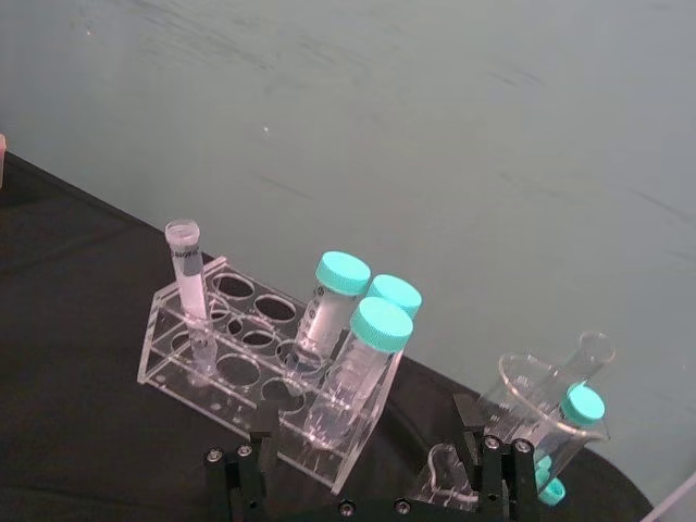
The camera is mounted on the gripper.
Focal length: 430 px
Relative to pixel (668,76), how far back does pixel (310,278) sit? Pixel (310,278) is 28.0 centimetres farther back.
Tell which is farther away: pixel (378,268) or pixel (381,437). Pixel (378,268) is the farther one.
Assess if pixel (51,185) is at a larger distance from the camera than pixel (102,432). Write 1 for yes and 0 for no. 1
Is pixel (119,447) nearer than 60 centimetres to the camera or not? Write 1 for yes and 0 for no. 1
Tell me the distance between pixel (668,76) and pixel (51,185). About 78.4 centimetres apart.
